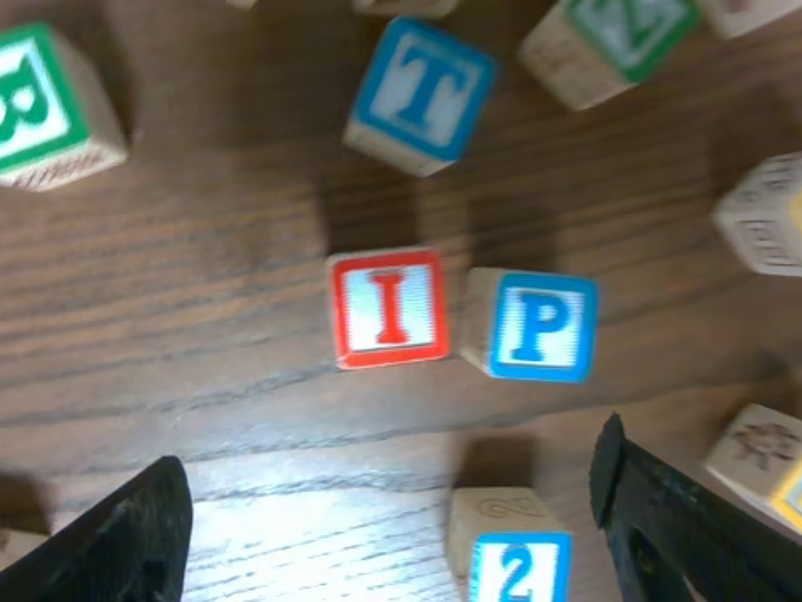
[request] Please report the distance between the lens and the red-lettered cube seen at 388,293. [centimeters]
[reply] 14.5cm.
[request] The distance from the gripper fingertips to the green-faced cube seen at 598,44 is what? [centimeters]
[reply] 13.1cm.
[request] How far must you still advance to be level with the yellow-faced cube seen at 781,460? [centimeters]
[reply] 6.4cm.
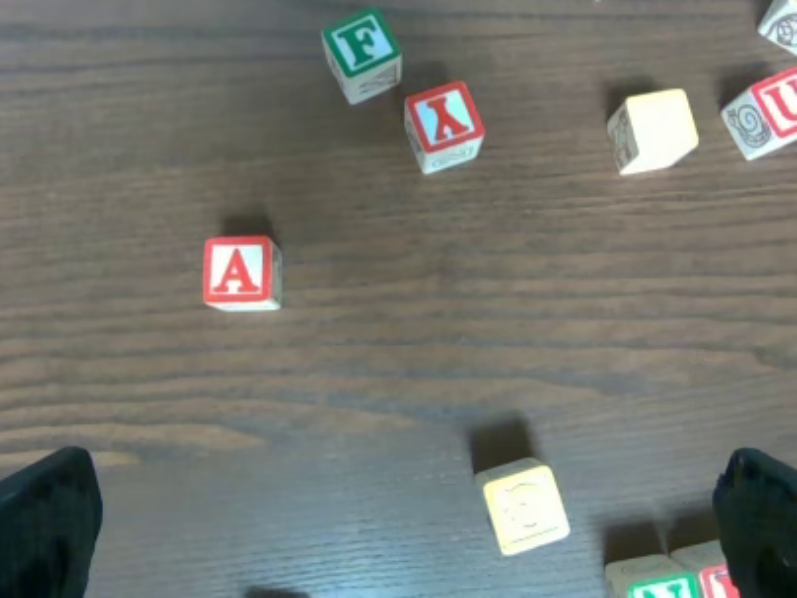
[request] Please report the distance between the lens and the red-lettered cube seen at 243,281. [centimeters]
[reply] 28.6cm.
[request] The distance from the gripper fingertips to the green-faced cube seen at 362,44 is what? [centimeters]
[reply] 25.4cm.
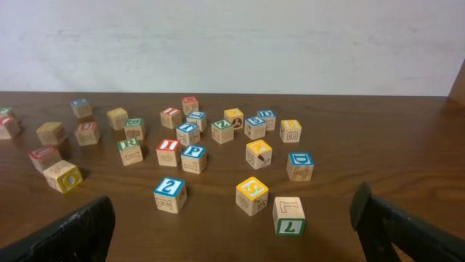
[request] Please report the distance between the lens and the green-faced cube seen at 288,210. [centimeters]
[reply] 25.9cm.
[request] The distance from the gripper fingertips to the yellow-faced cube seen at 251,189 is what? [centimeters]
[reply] 19.2cm.
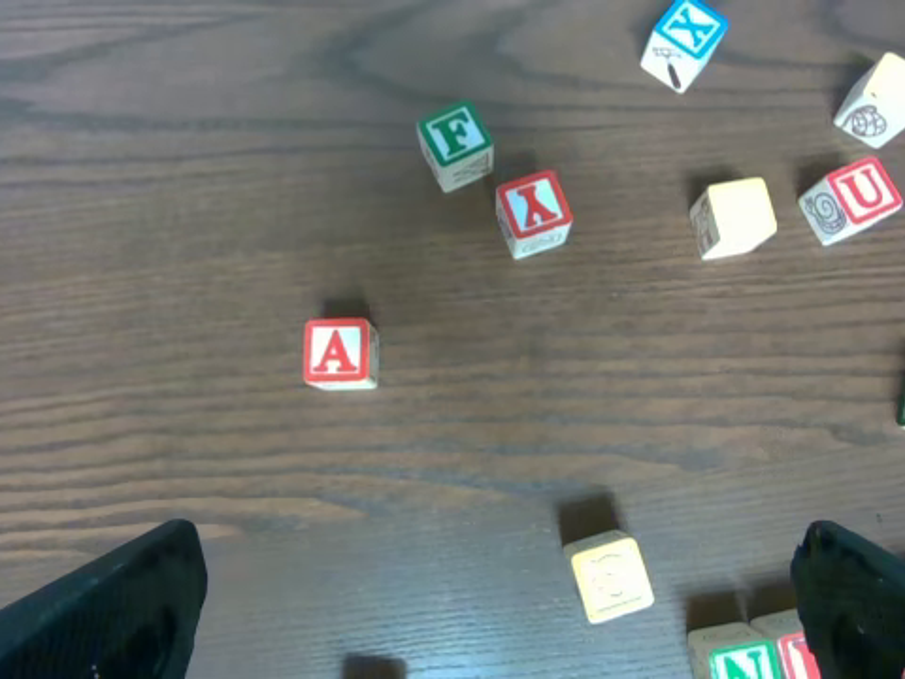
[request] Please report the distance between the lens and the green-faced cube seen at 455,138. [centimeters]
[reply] 30.8cm.
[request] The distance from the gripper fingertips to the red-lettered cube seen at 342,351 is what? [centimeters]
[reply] 20.6cm.
